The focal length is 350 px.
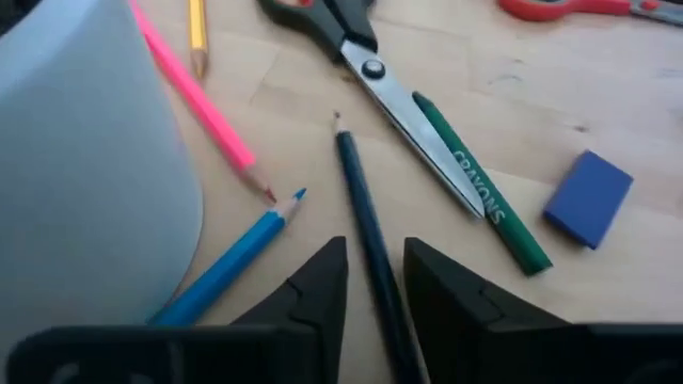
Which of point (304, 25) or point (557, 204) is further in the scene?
point (304, 25)

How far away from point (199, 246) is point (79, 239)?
0.05 m

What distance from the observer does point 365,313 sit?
0.337 ft

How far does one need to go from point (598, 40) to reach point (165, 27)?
23.5 centimetres

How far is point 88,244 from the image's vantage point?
6.3 cm

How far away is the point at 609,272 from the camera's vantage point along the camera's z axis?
0.392 feet

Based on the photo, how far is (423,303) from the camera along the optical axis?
87 mm

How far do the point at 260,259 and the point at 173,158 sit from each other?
4.1 centimetres

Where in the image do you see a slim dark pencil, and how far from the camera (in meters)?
(363,208), 0.119 meters

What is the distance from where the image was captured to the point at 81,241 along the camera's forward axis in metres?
0.06

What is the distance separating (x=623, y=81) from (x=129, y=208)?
22.8 centimetres

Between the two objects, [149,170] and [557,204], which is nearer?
[149,170]

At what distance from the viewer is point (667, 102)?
0.17 metres

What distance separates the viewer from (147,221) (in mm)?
78

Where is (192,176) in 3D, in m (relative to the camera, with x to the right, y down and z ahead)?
(-0.048, -0.006, 0.108)

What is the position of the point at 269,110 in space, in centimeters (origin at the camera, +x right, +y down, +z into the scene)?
(-3.1, -3.5, 14.1)

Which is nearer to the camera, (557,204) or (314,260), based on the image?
(314,260)

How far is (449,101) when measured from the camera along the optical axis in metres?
0.15
